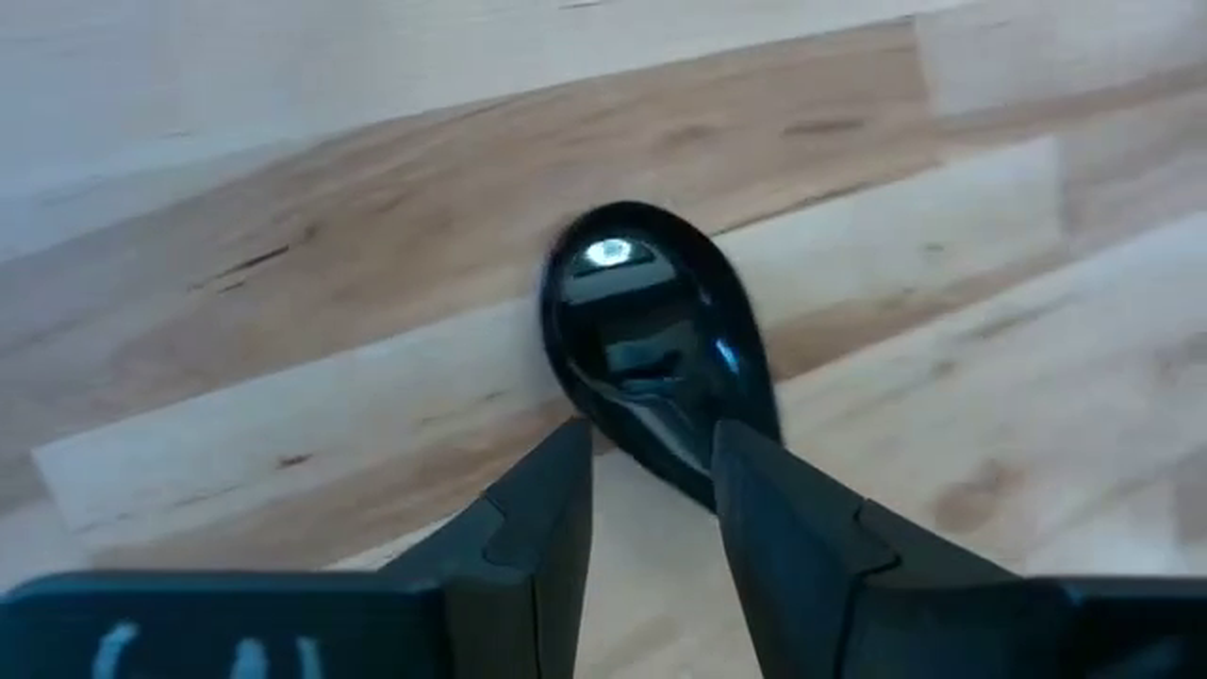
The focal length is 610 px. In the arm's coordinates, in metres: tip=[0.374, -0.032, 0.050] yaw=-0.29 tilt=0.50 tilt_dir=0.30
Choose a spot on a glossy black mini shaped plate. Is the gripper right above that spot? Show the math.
Glossy black mini shaped plate: pixel (655, 351)
Where the gripper would land: (575, 410)
Gap right in the image ≈ 0.015 m
Gap up in the image ≈ 0.015 m
Image right, in the arm's axes = (cos(yaw), sin(yaw)) = (cos(-0.29), sin(-0.29)) = (0.958, -0.286)
Image up, in the arm's axes = (-sin(yaw), cos(yaw)) = (0.286, 0.958)
Move = gap right × image right + gap up × image up = 0.015 × (0.958, -0.286) + 0.015 × (0.286, 0.958) = (0.019, 0.010) m
New position = tip + move = (0.374, -0.032) + (0.019, 0.010) = (0.393, -0.022) m
Distance to move = √(0.019² + 0.010²) = 0.021 m
Lined up (within 0.02 m)? 0.021 ≥ 0.02, so no
